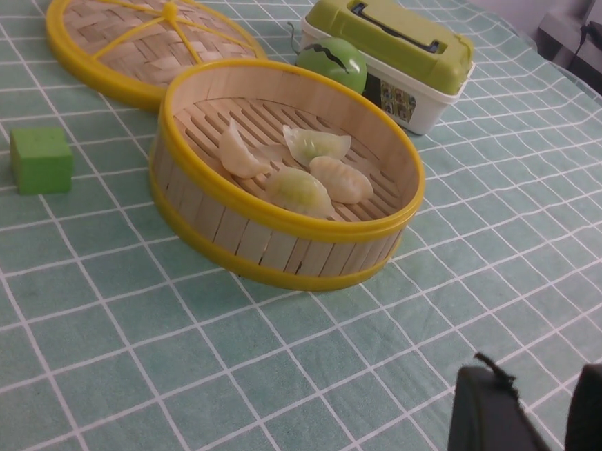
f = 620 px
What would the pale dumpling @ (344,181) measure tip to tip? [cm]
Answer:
4.8
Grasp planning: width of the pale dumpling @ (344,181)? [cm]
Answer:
2.9
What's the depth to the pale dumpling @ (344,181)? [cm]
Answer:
50.8
